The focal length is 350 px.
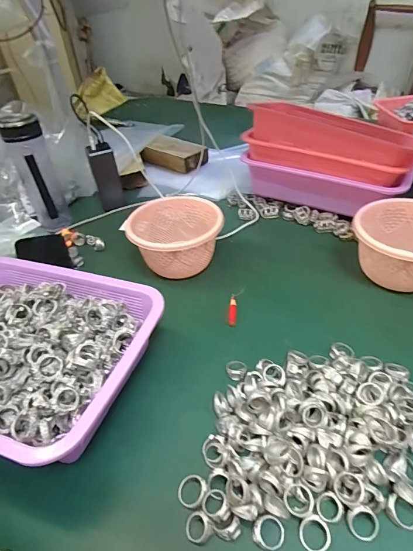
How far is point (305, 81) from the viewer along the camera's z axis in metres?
1.698

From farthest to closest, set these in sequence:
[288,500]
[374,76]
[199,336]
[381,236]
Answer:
1. [374,76]
2. [381,236]
3. [199,336]
4. [288,500]

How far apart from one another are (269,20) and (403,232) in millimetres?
1743

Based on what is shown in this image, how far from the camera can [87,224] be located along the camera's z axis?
733 millimetres

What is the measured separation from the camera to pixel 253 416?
1.233 ft

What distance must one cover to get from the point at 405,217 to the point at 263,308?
0.271 meters

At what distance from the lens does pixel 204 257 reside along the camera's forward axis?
546 mm

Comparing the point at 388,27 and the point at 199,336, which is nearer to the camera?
the point at 199,336

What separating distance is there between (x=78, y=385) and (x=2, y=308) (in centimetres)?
14.4

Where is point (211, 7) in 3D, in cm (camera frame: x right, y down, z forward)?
(2.3, -125.2, 165.0)

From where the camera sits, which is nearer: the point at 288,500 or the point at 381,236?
the point at 288,500

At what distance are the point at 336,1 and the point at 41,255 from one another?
2068 mm

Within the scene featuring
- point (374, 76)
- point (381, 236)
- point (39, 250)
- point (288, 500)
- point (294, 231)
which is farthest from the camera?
point (374, 76)

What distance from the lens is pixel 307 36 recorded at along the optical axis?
1611 mm

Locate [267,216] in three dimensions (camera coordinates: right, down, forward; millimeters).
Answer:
(121, -116, 697)

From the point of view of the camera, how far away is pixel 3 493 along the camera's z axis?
1.107 ft

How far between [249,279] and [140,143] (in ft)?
1.872

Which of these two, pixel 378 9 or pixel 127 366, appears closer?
pixel 127 366

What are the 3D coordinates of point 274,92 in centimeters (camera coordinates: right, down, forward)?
(35.6, -95.5, 184.7)

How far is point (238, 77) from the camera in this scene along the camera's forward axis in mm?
1988

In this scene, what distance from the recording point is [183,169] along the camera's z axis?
2.833 feet

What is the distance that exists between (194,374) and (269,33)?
6.540 ft

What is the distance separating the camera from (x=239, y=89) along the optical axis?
2004 millimetres
